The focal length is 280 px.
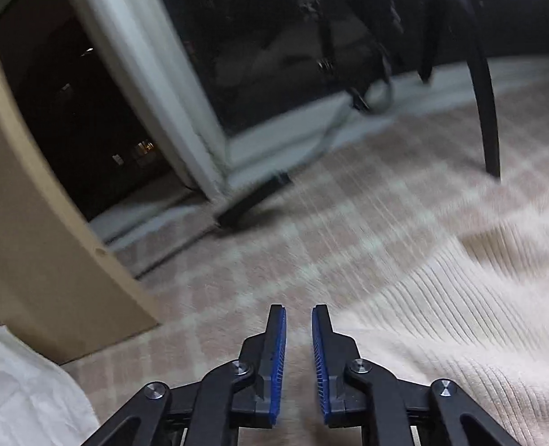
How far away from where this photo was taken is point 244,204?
0.734 ft

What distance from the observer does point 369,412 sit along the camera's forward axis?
0.06 meters

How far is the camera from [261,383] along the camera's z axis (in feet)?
0.23

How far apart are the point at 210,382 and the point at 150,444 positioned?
0.090 ft

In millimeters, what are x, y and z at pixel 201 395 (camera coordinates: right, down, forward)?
(-21, 46, 62)

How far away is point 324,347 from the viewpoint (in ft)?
0.29

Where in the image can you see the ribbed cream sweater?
(504, 322)

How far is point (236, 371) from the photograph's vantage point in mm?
73

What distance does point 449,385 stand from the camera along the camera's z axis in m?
0.06

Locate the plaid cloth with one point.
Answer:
[347,215]

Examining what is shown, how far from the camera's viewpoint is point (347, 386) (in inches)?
2.69

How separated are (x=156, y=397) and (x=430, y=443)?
0.253 ft

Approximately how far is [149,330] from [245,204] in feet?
0.43

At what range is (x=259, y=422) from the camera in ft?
0.19

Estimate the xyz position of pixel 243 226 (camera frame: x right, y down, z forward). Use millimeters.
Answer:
(-26, 3, 232)

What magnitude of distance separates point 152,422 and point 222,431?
0.02 meters
